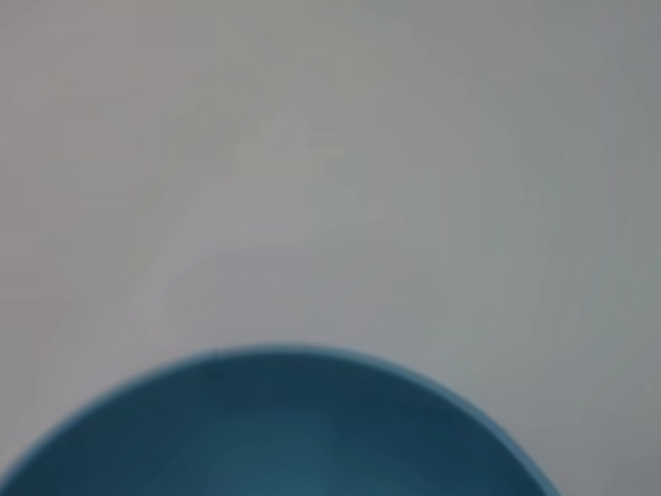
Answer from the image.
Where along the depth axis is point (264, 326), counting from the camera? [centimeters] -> It's 30.4 cm away.
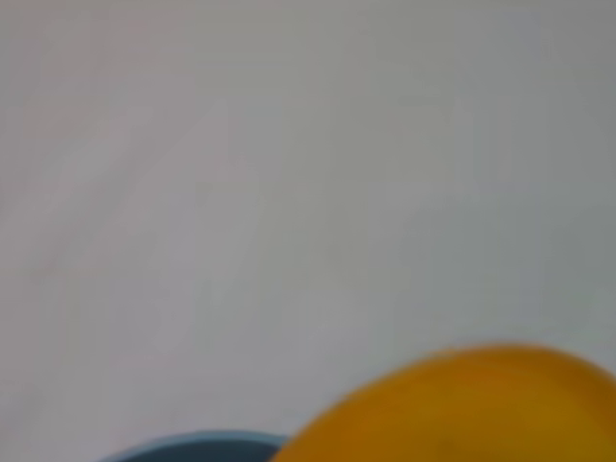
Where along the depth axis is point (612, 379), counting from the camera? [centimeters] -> It's 25.0 cm away.
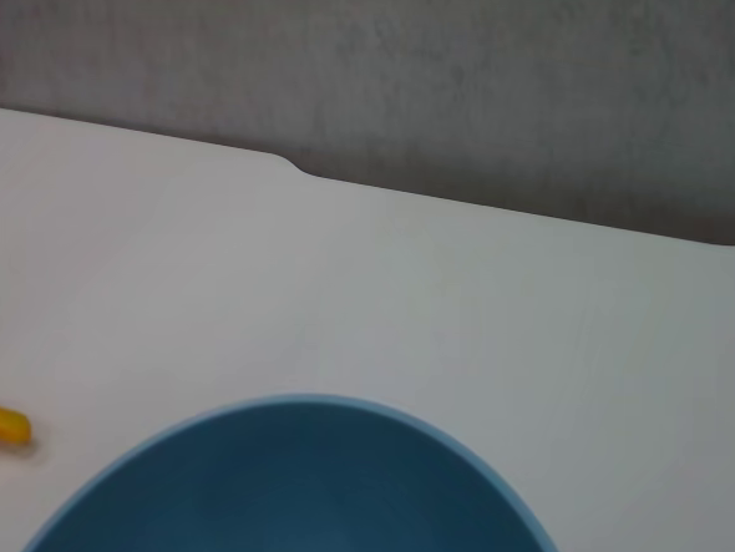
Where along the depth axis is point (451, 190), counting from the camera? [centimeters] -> It's 59.2 cm away.
